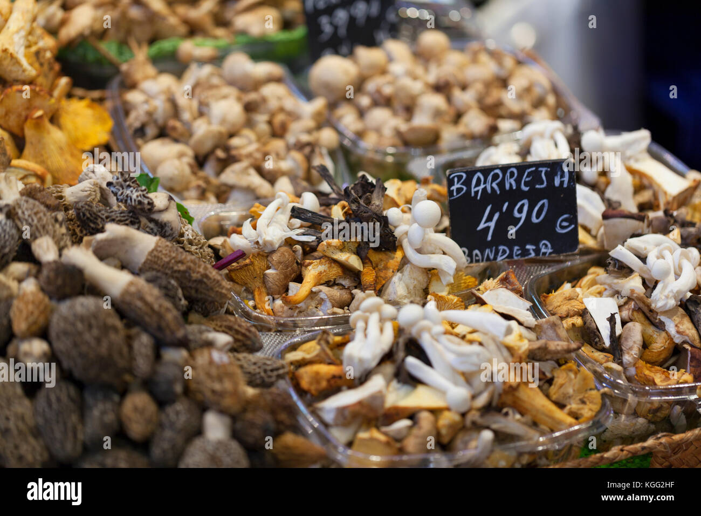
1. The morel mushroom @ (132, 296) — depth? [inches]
20.5 in
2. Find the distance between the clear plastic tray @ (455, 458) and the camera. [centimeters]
53.3 cm
